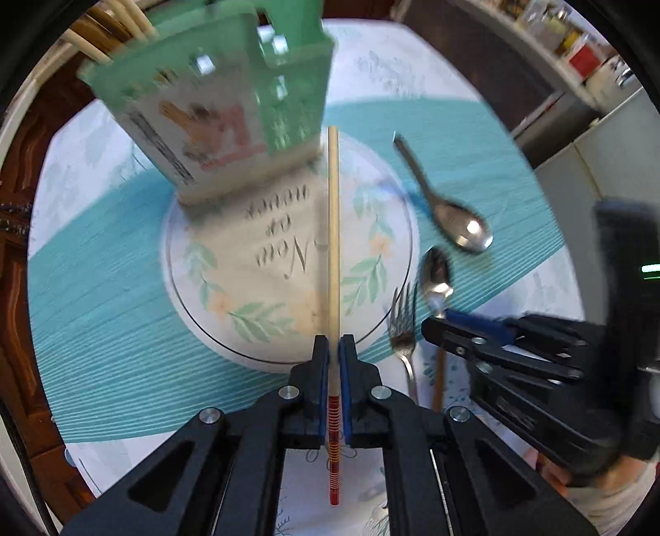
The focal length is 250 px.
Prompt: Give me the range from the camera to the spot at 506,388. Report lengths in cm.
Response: Measured from the camera, the spot at 506,388 is 8.3 centimeters away.

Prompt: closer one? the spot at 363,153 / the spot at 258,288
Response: Of the spot at 363,153 and the spot at 258,288, nearest the camera position is the spot at 258,288.

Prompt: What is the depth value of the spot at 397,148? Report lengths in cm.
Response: The photo places the spot at 397,148 at a depth of 19.8 centimeters.

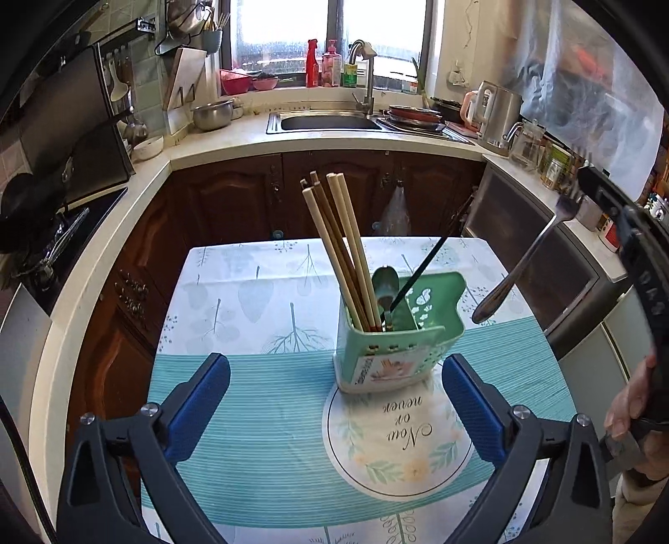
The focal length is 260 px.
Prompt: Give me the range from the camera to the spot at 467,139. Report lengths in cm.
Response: Measured from the camera, the spot at 467,139 is 87.8 centimeters away.

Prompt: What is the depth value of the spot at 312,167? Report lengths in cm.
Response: The photo places the spot at 312,167 at a depth of 74.7 centimeters.

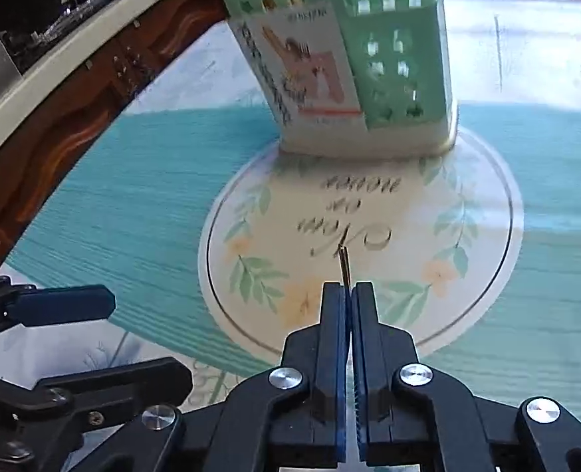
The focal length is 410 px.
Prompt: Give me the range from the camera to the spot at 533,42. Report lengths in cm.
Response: Measured from the camera, the spot at 533,42 is 33.0 centimeters away.

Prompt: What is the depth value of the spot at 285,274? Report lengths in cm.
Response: The photo places the spot at 285,274 at a depth of 26.1 centimeters.

